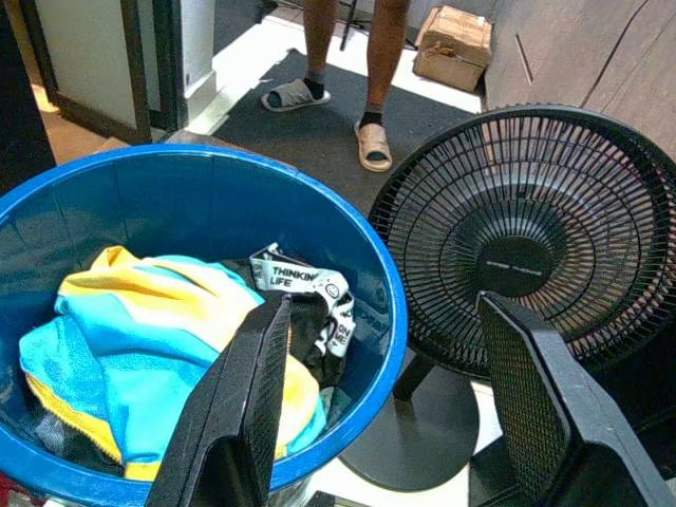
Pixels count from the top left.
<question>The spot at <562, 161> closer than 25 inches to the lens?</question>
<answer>yep</answer>
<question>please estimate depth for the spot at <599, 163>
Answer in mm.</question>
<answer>Maybe 414 millimetres.</answer>
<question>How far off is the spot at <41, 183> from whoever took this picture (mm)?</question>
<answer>The camera is 325 millimetres from the spot at <41, 183>.</answer>
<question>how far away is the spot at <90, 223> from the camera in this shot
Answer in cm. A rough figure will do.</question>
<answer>I'd say 38 centimetres.</answer>
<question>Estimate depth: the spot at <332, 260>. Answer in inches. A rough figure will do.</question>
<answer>Its depth is about 17 inches.</answer>
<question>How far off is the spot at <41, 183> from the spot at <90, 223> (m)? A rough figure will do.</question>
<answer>About 0.06 metres.</answer>
